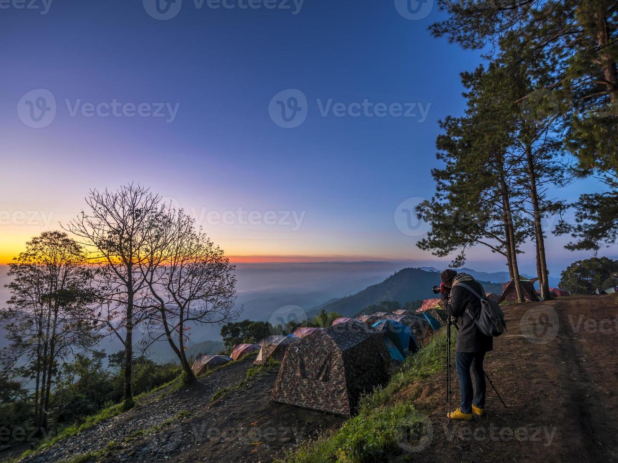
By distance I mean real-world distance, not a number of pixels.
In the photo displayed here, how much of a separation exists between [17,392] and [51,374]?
4.31 meters

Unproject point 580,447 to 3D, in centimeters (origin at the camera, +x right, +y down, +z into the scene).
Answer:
(333, 264, 314)

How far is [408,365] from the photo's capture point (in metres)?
8.50

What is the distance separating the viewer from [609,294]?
47.8 feet

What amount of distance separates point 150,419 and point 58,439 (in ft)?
12.7

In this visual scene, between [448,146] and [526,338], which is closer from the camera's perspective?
[526,338]

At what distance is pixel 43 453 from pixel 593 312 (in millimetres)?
20186

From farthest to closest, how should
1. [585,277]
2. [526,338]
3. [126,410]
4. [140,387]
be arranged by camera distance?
[585,277] → [140,387] → [126,410] → [526,338]

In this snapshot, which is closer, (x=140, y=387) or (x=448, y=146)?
(x=448, y=146)

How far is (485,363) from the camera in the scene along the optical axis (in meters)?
6.46

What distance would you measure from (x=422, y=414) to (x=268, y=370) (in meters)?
10.8

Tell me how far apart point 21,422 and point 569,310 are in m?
32.2

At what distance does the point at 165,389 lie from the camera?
16.7 meters

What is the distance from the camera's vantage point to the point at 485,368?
6.10m

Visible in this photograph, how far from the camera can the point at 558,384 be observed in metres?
4.75

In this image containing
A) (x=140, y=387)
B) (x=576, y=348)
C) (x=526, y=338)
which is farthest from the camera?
(x=140, y=387)

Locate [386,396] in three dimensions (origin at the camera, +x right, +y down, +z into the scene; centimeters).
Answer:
(187, 396, 638)

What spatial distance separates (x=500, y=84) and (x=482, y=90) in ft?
19.0

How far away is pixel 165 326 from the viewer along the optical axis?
14.2 meters

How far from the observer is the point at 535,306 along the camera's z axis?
12.9 metres

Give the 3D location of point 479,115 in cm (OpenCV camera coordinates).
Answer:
(713, -483, 1091)

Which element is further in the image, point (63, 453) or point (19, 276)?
point (19, 276)

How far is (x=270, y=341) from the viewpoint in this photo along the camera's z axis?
18.5 metres
